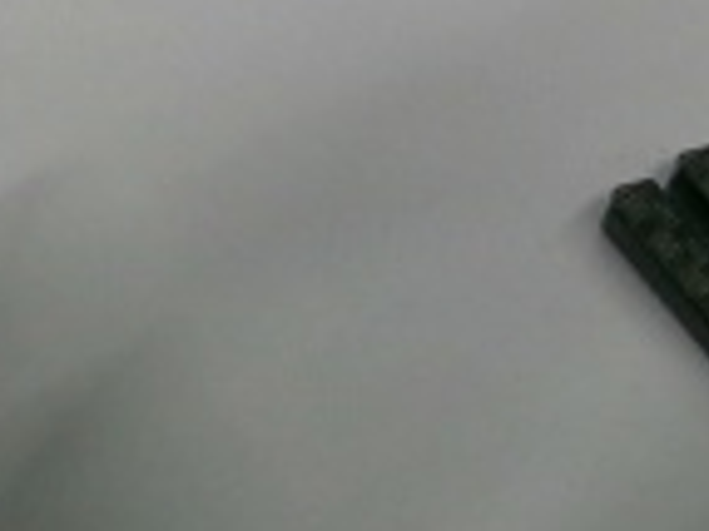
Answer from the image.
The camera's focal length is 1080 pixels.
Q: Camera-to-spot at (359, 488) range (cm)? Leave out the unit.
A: 10.7
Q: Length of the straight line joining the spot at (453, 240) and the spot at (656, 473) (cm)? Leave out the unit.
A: 3.1
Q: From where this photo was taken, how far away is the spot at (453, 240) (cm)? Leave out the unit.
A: 11.5
